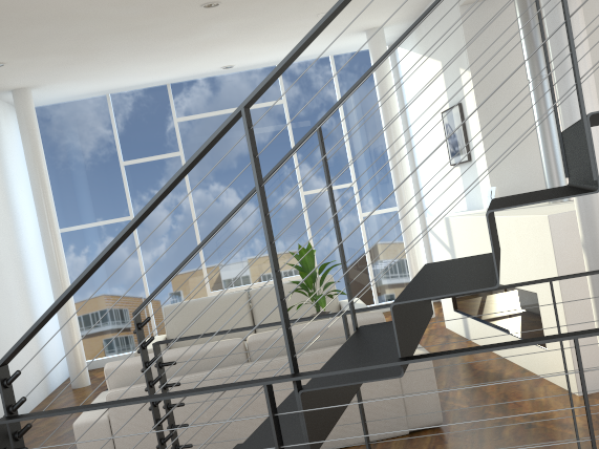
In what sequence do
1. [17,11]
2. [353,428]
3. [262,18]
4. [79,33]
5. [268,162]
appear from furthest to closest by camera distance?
[268,162] → [262,18] → [79,33] → [17,11] → [353,428]

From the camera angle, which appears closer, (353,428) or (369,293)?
(353,428)

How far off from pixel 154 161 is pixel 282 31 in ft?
6.81

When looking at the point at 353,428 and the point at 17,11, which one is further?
the point at 17,11

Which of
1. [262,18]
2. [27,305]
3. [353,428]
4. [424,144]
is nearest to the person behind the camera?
[353,428]

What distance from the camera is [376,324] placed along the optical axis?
2.99m

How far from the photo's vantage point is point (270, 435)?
96.7 inches

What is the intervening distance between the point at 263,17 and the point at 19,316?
283cm

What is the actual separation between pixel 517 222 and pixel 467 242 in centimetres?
114

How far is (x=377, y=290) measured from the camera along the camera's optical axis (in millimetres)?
8636

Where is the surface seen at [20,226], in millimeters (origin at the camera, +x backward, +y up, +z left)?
(-7530, -15, 2236)

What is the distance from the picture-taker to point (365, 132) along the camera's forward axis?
339 inches

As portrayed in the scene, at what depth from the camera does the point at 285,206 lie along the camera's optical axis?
858 cm

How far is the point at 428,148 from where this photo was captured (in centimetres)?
788

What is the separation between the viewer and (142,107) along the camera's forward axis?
8490 millimetres

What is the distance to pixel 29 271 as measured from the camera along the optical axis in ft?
24.7

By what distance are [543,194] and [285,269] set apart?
625cm

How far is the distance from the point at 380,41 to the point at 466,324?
8.42 ft

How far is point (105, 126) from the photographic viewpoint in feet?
27.8

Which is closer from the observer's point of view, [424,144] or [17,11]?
[17,11]

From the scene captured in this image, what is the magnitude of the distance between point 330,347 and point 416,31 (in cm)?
410

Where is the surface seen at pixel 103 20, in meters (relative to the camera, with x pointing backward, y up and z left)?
(-5.66, 1.22, 1.17)

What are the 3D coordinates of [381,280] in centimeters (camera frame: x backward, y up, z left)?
(-864, -52, -76)
